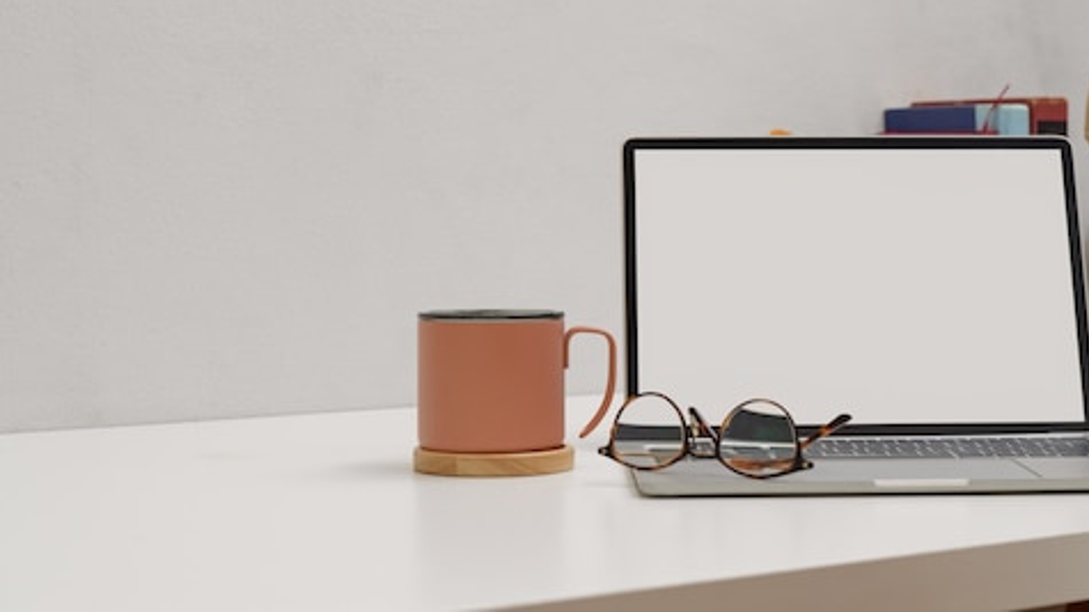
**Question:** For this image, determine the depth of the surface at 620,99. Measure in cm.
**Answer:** 200 cm

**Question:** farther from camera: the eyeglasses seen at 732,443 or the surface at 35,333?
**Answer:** the surface at 35,333

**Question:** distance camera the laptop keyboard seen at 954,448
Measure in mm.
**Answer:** 1550 mm

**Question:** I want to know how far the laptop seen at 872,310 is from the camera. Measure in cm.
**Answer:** 163 cm

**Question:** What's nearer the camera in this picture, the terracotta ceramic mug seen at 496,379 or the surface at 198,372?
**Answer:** the terracotta ceramic mug seen at 496,379

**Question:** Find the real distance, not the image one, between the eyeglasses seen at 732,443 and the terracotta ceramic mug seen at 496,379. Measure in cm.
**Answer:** 14 cm

